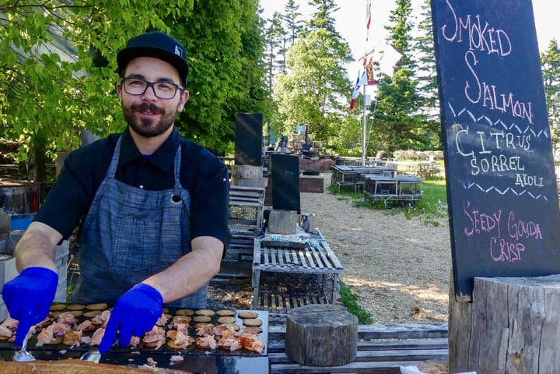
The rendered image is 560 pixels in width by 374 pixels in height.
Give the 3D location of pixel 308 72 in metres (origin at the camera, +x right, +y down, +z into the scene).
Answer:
(2.00, -8.13, 32.33)

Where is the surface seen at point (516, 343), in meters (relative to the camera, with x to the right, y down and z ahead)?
(0.97, 0.64, 1.87)

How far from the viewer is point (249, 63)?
12.0 metres

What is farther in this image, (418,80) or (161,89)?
(418,80)

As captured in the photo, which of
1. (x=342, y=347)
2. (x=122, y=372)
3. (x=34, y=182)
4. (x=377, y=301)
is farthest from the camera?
(x=377, y=301)

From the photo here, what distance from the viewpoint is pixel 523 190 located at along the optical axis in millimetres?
2151

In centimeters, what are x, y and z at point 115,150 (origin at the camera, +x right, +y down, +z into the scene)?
(-81, -18, 222)

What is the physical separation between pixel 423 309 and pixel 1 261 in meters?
5.30

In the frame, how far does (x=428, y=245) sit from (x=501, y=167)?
882 cm

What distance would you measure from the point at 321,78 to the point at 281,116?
3.97 metres

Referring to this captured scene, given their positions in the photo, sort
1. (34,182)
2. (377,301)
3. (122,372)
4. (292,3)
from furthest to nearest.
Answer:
(292,3)
(377,301)
(34,182)
(122,372)

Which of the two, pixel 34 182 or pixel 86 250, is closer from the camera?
pixel 86 250

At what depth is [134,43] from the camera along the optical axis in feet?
6.66

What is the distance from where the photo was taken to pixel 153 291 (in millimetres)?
1599

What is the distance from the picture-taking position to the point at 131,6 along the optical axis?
4083 mm

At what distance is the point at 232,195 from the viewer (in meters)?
8.20

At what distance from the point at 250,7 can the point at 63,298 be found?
28.2ft

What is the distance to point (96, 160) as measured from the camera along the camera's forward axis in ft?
7.24

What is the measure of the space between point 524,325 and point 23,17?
178 inches

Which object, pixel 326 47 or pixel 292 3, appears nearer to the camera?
pixel 326 47

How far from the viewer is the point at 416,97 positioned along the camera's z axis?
3507cm

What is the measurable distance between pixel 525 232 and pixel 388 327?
1.12 metres

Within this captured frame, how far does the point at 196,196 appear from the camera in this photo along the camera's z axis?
85.0 inches
